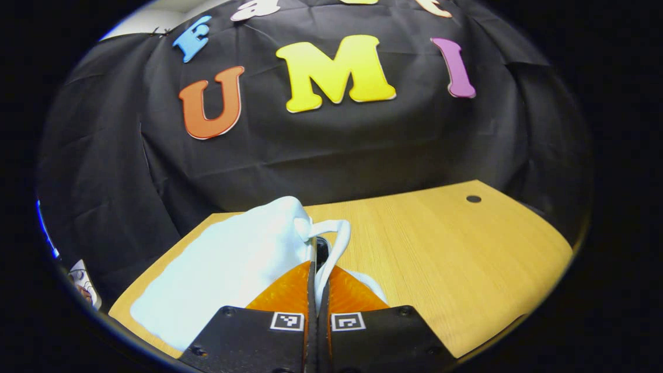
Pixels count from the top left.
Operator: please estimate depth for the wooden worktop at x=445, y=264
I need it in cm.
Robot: The depth is 26 centimeters.
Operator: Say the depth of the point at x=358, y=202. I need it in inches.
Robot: Approximately 22 inches.
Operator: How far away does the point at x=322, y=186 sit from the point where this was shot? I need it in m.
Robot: Around 0.59 meters.
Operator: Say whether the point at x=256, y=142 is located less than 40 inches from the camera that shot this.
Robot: Yes
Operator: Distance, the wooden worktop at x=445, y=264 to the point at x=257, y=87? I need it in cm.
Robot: Estimated: 72 centimeters.
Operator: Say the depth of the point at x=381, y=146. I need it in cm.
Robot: Approximately 53 centimeters.
